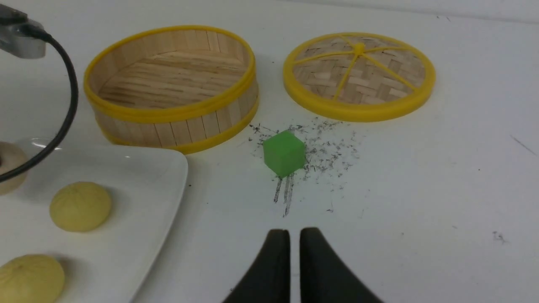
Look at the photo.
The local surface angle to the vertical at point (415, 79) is 78°.
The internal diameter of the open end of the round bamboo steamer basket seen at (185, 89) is 21.1 cm.
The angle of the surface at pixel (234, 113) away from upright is 0°.
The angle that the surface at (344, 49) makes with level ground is 10°.
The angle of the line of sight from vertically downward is 48°.
